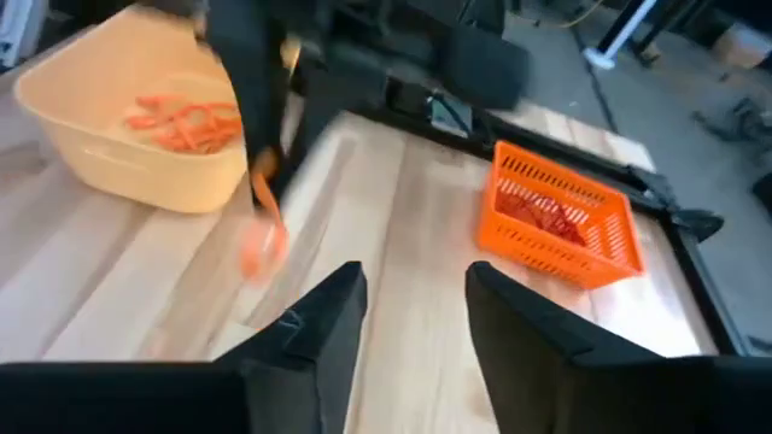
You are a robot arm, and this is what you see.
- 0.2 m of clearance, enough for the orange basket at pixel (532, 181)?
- Yes.
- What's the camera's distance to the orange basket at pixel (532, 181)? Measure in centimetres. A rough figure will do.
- I'd estimate 43 cm.
